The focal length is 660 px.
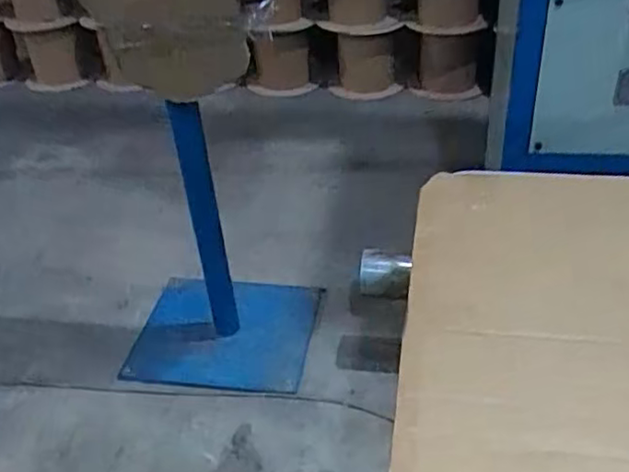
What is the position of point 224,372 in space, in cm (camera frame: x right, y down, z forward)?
(-22.0, 33.4, 161.7)

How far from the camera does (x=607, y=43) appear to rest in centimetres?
133.7

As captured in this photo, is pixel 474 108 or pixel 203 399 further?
pixel 474 108

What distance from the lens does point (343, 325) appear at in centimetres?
175.1

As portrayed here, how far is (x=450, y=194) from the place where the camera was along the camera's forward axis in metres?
0.873

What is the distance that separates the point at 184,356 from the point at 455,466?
1209 mm

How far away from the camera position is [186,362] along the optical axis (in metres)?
1.651

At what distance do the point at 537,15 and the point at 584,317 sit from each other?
3.403ft

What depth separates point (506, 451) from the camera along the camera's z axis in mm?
570

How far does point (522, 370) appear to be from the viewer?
0.634 metres

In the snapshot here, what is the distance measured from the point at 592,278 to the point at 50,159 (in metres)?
2.190

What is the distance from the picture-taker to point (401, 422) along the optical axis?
0.585 m

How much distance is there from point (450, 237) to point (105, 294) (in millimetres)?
1300

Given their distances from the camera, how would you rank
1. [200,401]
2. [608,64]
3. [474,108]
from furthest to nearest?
[474,108] → [200,401] → [608,64]

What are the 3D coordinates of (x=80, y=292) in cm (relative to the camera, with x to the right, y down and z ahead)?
(-65.8, 16.0, 187.6)

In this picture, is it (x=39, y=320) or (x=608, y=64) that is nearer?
(x=608, y=64)

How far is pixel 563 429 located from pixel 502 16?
209.2cm

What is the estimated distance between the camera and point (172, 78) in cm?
130.8

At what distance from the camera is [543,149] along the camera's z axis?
145.9cm

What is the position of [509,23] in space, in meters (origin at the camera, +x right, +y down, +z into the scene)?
(0.699, -0.760, 2.334)

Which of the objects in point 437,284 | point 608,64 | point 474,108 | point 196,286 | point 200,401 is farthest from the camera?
point 474,108

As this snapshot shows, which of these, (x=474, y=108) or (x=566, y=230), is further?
(x=474, y=108)

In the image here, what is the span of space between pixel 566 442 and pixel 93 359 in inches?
53.82
